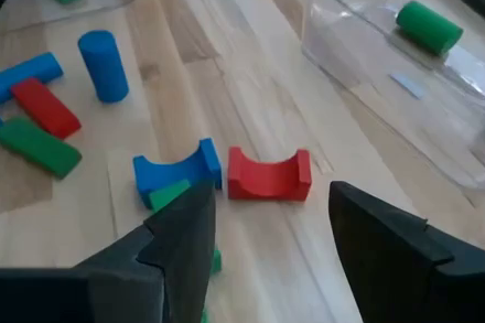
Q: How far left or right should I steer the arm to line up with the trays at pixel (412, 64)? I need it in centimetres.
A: right 16.5 cm
